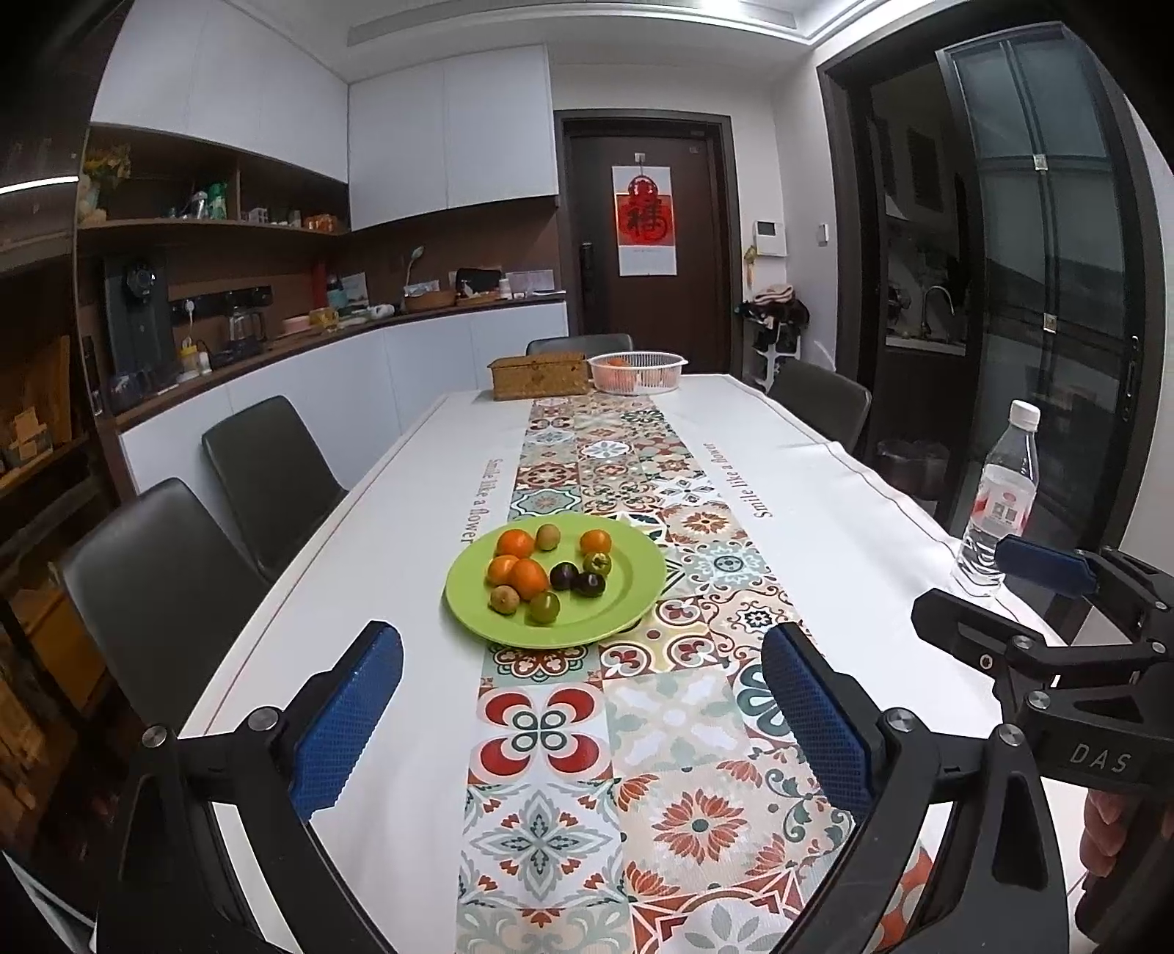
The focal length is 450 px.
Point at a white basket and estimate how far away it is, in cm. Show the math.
Location: (650, 372)
Opposite edges: (592, 375), (681, 370)
Span in pixels = √((681 - 592)² + (375 - 370)²) = 89 px
Real span ≈ 23.5 cm
Distance = focal length × real span / span in pixels = 450 × 23.5 / 89 = 118.8 cm
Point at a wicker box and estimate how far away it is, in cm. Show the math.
Location: (540, 376)
Opposite edges: (493, 379), (587, 372)
Span in pixels = √((587 - 493)² + (379 - 372)²) = 94 px
Real span ≈ 25.1 cm
Distance = focal length × real span / span in pixels = 450 × 25.1 / 94 = 120.2 cm
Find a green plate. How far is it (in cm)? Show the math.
Location: (637, 564)
Opposite edges: (445, 596), (665, 567)
Span in pixels = √((665 - 445)² + (596 - 567)²) = 222 px
Real span ≈ 22.0 cm
Distance = focal length × real span / span in pixels = 450 × 22.0 / 222 = 44.6 cm
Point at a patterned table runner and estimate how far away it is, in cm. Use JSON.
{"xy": [646, 806], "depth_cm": 23.9}
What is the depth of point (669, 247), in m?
2.277
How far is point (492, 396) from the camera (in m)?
1.236
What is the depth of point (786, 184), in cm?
187.4
